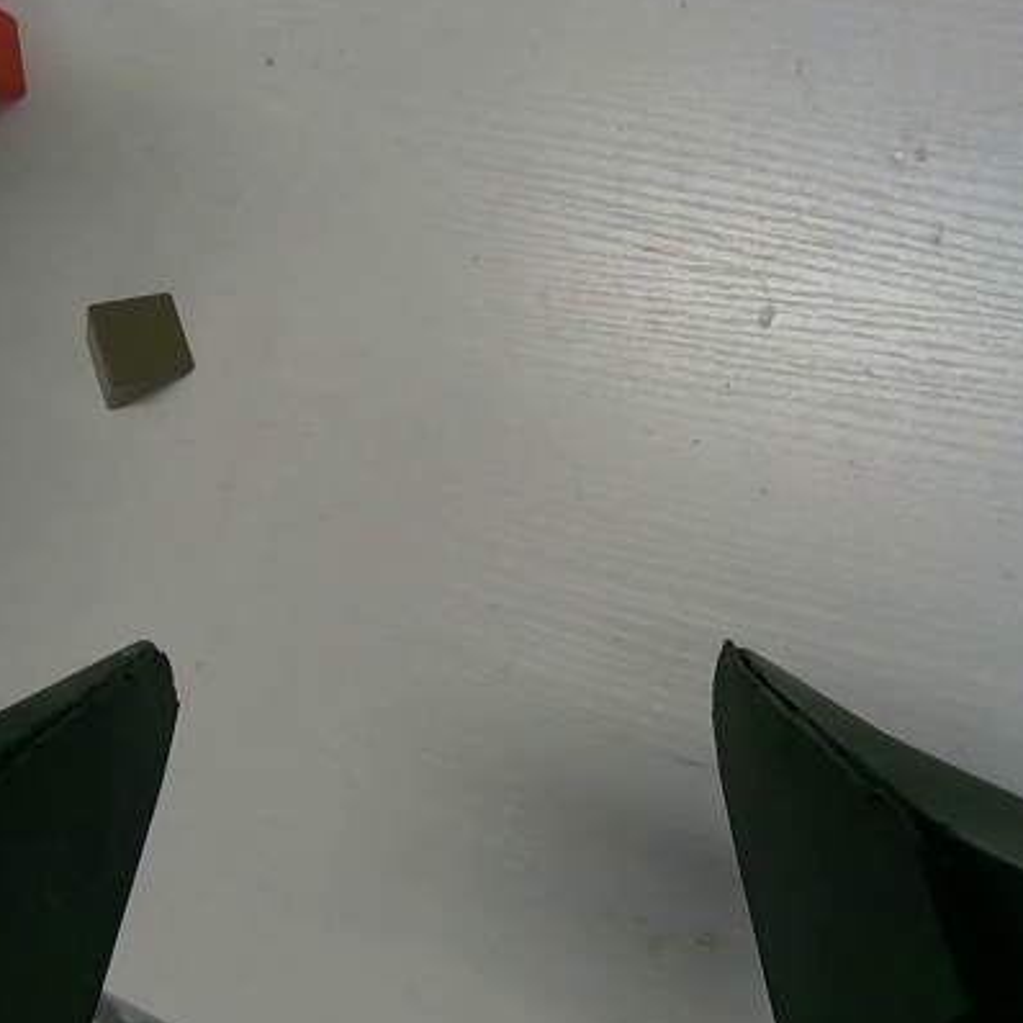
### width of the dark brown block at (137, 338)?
The dark brown block at (137, 338): about 1.2 in.

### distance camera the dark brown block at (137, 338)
13.4 in or so.

